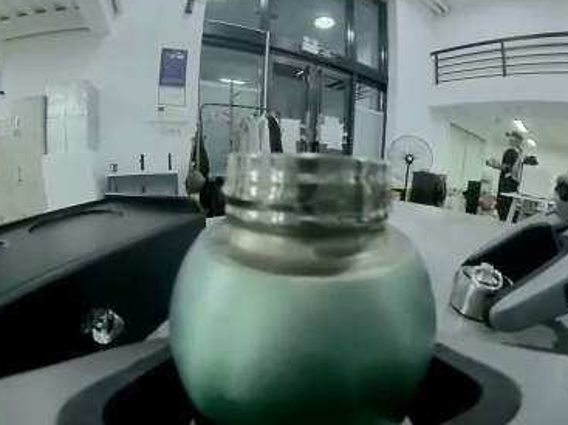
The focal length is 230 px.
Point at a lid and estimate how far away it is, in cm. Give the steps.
Location: (280, 192)
Opposite edges: (306, 153), (306, 227)
Apparent span = 227 - 153 = 74 px
Actual span ≈ 2.5 cm
Depth = focal length × actual span / apparent span = 230 × 2.5 / 74 = 7.8 cm
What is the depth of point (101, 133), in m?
1.92
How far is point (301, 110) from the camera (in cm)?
344.6
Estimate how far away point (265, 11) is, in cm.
274.9
